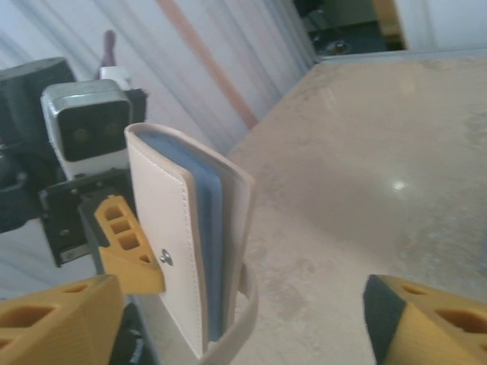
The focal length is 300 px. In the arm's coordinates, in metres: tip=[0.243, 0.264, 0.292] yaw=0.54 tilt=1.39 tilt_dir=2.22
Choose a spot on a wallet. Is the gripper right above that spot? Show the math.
Wallet: at (195, 198)
Spot straight below the gripper: below the image
Gap right in the image ≈ -0.009 m
Gap up in the image ≈ 0.030 m
Image right, in the arm's axes = (cos(yaw), sin(yaw)) = (cos(0.54), sin(0.54)) = (0.858, 0.514)
Image up, in the arm's axes = (-sin(yaw), cos(yaw)) = (-0.514, 0.858)
Move = gap right × image right + gap up × image up = -0.009 × (0.858, 0.514) + 0.030 × (-0.514, 0.858) = (-0.023, 0.021) m
New position = tip + move = (0.243, 0.264) + (-0.023, 0.021) = (0.220, 0.285) m
Length of the move = √((-0.023)² + 0.021²) = 0.031 m
Lined up (within 0.02 m)? 0.031 ≥ 0.02, so no
